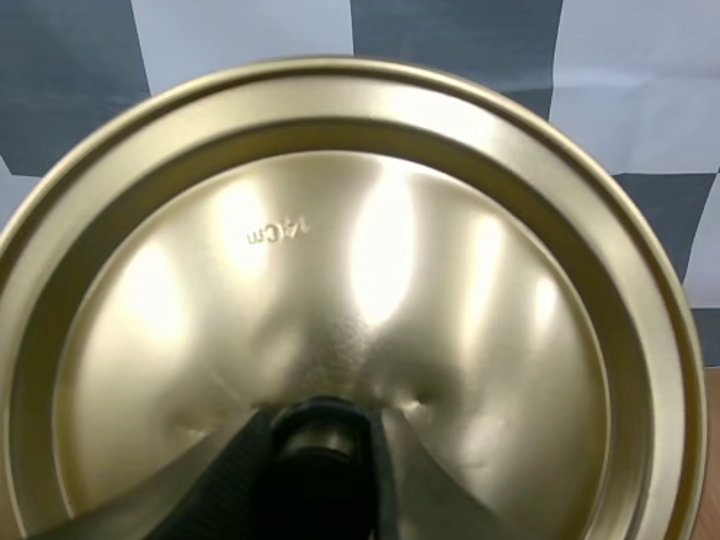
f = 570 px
camera range to the spot at 714,312: 0.58 meters
camera range to the spot at 476,12: 0.41 meters
the spot at 19,192 z-depth: 0.50 meters
depth reading for the spot at 706,345: 0.61 meters
the spot at 31,22 z-depth: 0.40 meters
the spot at 666,77 camera range: 0.44 meters
